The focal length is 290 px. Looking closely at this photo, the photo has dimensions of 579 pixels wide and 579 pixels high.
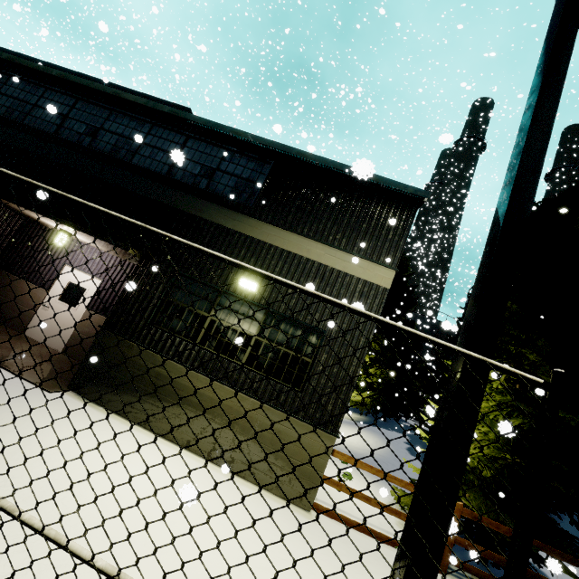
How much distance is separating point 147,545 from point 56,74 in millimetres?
12248

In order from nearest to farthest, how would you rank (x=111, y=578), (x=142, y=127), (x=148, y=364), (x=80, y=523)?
1. (x=111, y=578)
2. (x=80, y=523)
3. (x=148, y=364)
4. (x=142, y=127)

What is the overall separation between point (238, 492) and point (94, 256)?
847 cm

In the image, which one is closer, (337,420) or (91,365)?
(337,420)

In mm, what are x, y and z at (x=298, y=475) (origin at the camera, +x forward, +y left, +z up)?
(5980, -196, -3841)

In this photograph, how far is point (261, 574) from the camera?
12.3ft

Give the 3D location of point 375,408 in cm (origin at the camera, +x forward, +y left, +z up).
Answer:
(1970, -588, -810)

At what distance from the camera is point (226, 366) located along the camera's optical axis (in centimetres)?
658

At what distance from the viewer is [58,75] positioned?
28.9 feet

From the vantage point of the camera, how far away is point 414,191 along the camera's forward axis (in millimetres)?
7293

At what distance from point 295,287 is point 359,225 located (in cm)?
613

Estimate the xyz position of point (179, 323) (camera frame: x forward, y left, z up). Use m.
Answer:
(7.03, 2.67, -0.82)

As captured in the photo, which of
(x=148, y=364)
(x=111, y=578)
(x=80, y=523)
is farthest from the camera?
(x=148, y=364)

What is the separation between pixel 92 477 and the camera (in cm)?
419

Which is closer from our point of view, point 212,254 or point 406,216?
point 212,254

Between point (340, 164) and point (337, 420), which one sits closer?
point (337, 420)

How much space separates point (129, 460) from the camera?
500 cm

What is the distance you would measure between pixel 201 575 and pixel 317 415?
3.38 meters

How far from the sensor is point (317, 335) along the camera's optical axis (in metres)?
6.81

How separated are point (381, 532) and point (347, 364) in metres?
3.75

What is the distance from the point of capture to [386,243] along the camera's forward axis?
23.4 feet

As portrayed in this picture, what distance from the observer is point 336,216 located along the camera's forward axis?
737cm

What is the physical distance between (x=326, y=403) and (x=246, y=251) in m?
4.01
